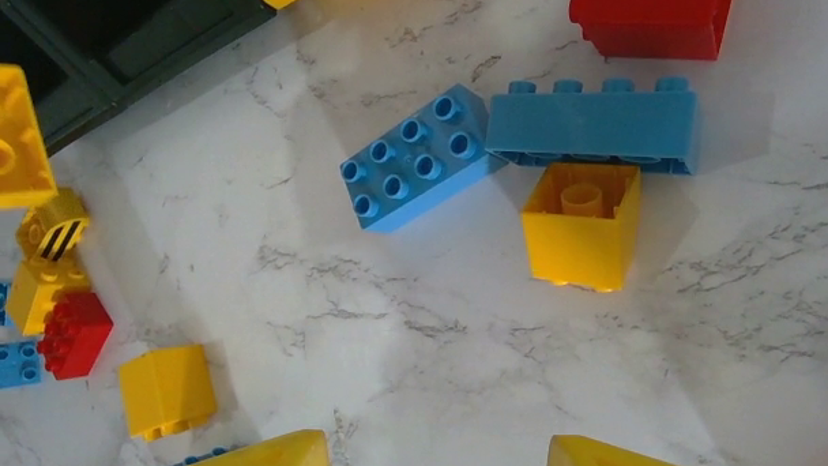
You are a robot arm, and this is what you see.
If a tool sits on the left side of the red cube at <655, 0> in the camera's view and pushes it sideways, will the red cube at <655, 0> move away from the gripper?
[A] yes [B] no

[A]

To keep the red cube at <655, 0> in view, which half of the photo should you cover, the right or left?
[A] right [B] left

[B]

